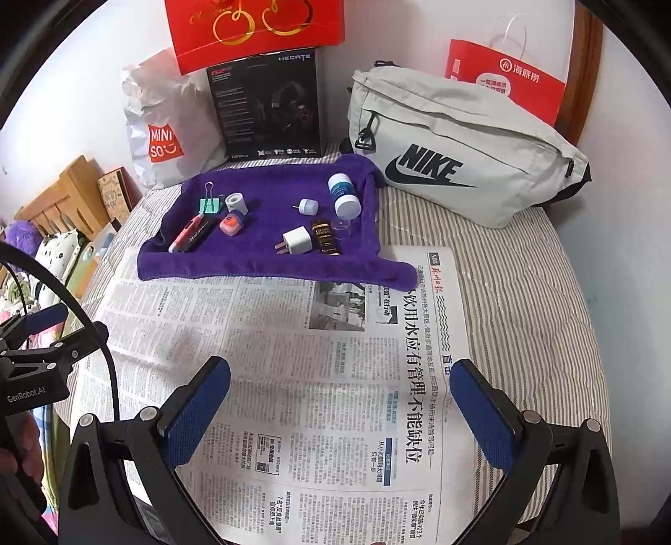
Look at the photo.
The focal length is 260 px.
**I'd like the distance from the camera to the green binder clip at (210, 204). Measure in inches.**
15.0 inches

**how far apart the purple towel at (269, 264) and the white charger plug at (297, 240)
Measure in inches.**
1.8 inches

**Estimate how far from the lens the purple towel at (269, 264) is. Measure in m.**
0.294 meters

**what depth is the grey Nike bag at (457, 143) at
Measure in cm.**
29.9 centimeters

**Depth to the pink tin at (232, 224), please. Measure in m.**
0.342 meters

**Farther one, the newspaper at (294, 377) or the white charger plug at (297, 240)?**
the white charger plug

